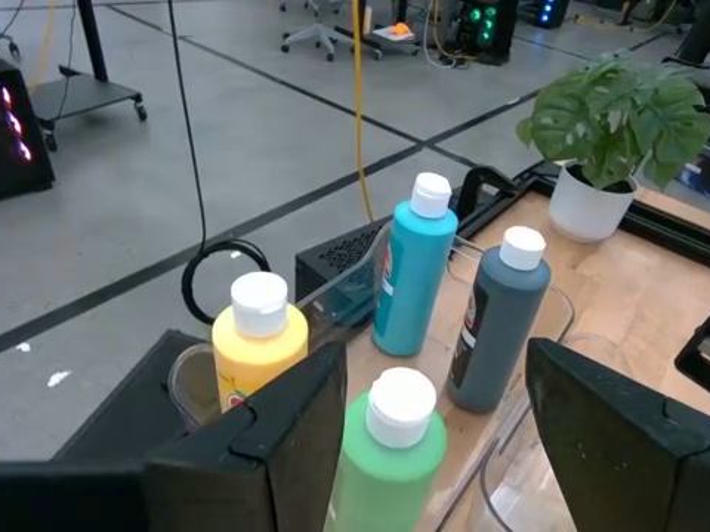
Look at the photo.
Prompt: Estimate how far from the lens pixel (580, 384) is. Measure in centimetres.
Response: 7.8

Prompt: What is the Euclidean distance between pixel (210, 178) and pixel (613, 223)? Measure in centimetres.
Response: 203.8

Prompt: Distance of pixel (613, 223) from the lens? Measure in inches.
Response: 23.6

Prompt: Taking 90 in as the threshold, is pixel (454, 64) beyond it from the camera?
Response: yep

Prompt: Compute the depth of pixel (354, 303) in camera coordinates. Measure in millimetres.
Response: 455

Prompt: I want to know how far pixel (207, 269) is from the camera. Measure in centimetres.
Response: 172.9

